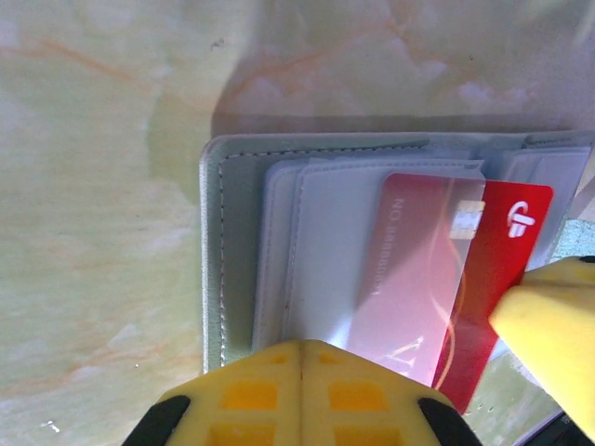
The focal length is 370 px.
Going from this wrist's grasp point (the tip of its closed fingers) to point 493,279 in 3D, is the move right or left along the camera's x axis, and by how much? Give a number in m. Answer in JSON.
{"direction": "right", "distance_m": 0.056}

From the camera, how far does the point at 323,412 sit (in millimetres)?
60

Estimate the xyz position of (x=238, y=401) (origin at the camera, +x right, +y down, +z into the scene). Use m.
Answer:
(-0.011, 0.034, 0.068)

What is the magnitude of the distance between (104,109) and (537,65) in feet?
0.41

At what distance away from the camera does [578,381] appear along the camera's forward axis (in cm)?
9.1

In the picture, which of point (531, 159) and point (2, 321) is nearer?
point (2, 321)

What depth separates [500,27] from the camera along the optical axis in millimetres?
99

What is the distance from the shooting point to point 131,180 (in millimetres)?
64

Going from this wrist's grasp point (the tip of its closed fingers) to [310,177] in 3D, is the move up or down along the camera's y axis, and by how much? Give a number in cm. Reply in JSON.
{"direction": "up", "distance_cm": 3.9}

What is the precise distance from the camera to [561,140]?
0.13m

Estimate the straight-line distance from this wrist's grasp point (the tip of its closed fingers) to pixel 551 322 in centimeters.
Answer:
6.7

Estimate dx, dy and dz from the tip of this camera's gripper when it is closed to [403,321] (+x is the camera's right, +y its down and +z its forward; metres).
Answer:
(0.028, -0.002, 0.007)

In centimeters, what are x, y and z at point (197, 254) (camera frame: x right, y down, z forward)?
(-2.1, 0.7, 7.6)

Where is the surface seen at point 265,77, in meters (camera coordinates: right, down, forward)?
(-0.006, -0.028, 0.070)

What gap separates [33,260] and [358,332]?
0.07 meters

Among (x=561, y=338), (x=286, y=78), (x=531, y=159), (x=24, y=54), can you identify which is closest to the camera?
(x=24, y=54)

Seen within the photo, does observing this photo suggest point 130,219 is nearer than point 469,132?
Yes

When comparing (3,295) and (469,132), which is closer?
(3,295)

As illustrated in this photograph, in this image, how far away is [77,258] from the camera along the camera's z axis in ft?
0.21

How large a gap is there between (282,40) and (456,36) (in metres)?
0.05

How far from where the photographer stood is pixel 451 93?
0.10 m

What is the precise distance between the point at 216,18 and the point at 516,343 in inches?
4.41

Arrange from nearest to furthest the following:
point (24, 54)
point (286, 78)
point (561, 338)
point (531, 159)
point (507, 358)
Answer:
1. point (24, 54)
2. point (286, 78)
3. point (561, 338)
4. point (531, 159)
5. point (507, 358)

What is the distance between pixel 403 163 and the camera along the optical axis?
0.09 m

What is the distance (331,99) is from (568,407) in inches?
3.85

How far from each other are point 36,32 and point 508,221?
0.11 meters

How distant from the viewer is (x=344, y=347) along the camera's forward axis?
98 millimetres
